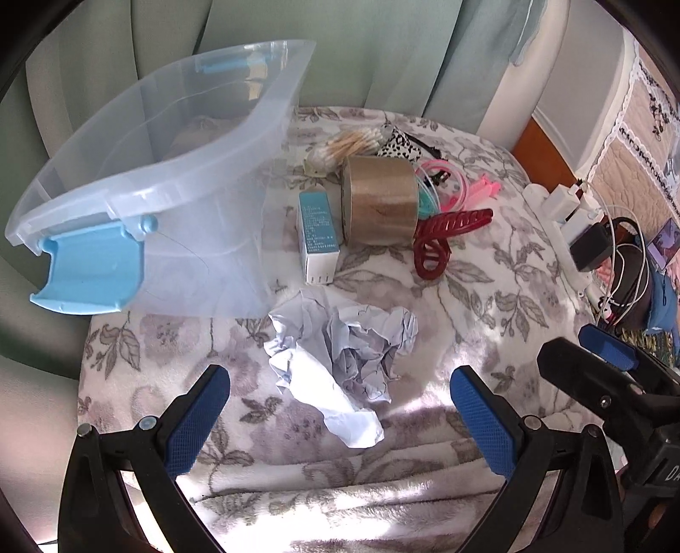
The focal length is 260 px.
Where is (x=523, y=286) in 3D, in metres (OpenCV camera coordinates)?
(0.214, -0.007, 0.247)

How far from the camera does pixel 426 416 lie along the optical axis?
0.599ft

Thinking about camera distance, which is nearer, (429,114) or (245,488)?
(245,488)

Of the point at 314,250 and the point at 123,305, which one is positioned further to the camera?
the point at 314,250

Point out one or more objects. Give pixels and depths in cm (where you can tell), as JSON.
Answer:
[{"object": "brown tape roll", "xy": [378, 200], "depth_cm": 19.0}, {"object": "small blue-white box", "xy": [318, 231], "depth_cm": 20.1}, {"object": "clear plastic bin", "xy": [178, 141]}, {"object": "crumpled paper ball", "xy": [340, 353], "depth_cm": 14.0}]

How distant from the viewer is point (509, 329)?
22.1 cm

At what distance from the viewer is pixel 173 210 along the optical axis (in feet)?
0.26

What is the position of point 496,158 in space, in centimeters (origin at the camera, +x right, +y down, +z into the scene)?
(29.8, -25.1, 38.0)

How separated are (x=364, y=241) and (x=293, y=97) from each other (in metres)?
0.14

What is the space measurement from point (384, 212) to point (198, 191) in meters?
0.15

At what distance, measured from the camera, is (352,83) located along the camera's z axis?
1.103ft

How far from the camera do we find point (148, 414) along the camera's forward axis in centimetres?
16.1

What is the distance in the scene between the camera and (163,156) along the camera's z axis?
0.31m

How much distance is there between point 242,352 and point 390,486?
0.483 ft

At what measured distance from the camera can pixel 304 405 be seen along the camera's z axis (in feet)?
0.60

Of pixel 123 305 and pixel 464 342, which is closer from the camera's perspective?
pixel 123 305

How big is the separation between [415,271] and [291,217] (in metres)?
0.14

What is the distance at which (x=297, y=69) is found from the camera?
4.53 inches
